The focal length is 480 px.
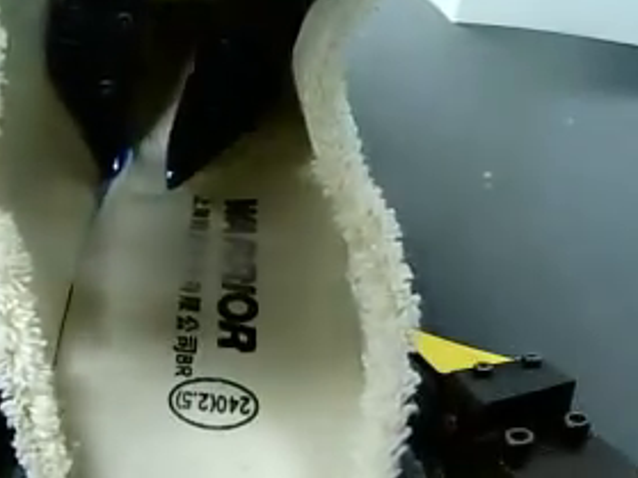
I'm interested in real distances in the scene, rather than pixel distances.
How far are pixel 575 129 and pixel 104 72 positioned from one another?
0.752 ft

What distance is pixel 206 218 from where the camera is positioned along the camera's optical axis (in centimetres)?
12.6

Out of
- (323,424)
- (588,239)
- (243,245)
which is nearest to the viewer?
(323,424)

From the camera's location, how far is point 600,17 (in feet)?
1.048

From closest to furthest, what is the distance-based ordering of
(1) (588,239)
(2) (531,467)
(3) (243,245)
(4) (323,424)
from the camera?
(2) (531,467) → (4) (323,424) → (3) (243,245) → (1) (588,239)

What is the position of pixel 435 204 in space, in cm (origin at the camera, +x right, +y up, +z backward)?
(4.3, 1.2, -17.6)

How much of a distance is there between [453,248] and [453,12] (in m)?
0.202

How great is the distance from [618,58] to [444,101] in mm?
220

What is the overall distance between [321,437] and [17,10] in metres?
0.107

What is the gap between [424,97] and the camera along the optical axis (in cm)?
22.4

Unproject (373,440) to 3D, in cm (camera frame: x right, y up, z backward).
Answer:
(1.1, -3.7, -8.3)

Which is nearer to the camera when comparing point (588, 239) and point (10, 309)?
point (10, 309)

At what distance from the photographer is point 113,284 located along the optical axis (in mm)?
108

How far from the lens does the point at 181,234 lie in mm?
122

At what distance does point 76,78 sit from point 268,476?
0.104 m

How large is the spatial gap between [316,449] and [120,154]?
0.322 ft

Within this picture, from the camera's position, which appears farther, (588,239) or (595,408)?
(588,239)

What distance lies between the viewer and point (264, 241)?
0.402 ft

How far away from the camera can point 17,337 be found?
70mm

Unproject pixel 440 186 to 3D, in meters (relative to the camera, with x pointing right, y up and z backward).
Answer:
(0.047, 0.019, -0.182)

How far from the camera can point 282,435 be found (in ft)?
0.292

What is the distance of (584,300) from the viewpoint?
0.156m

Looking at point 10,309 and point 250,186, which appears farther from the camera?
point 250,186
